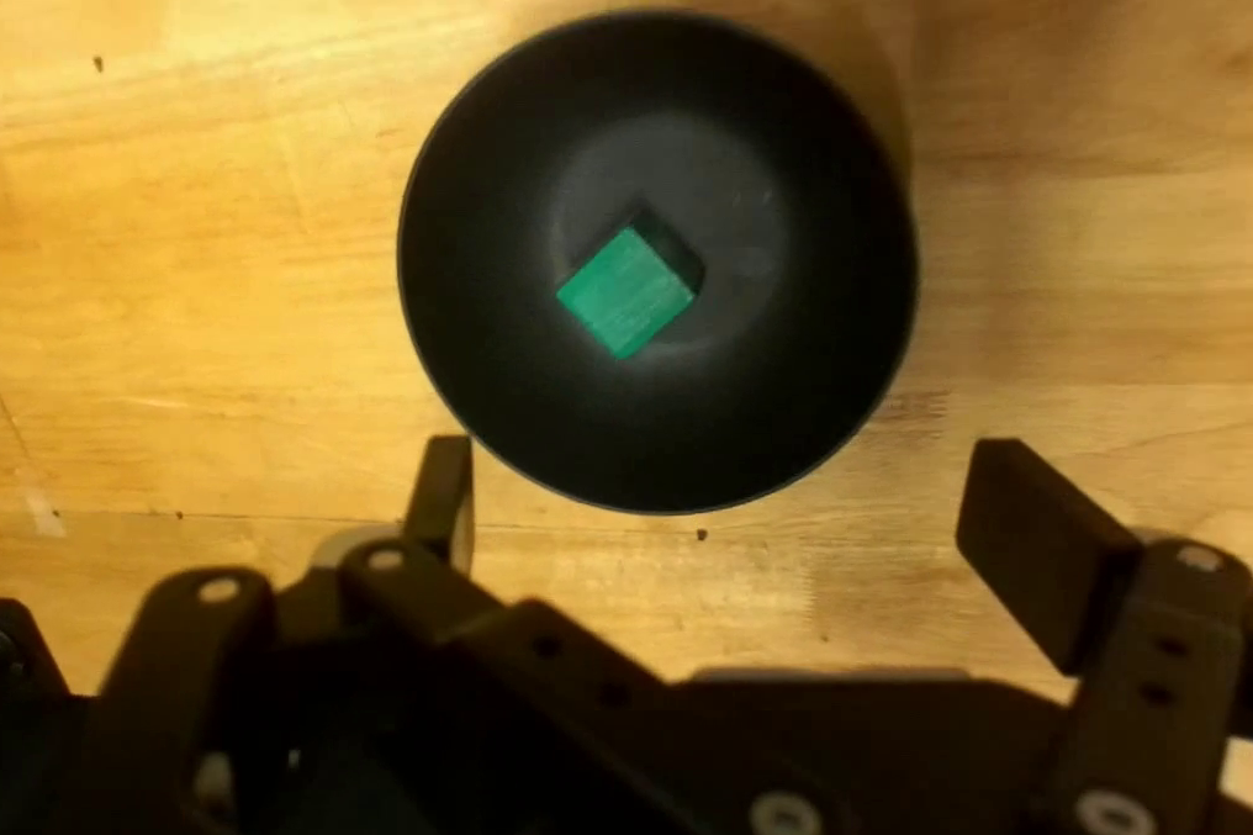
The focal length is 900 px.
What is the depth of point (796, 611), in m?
0.420
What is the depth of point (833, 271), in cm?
33.0
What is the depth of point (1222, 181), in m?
0.293
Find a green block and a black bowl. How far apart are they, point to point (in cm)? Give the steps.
Green block: pixel (628, 292), depth ≈ 34.3 cm
Black bowl: pixel (802, 387), depth ≈ 33.9 cm
Gap across the image ≈ 7.4 cm
Depth gap = 34.3 − 33.9 = 0.4 cm
Total distance = √(gap across the image² + depth gap²) = √(7.4² + 0.4²) = 7.4 cm
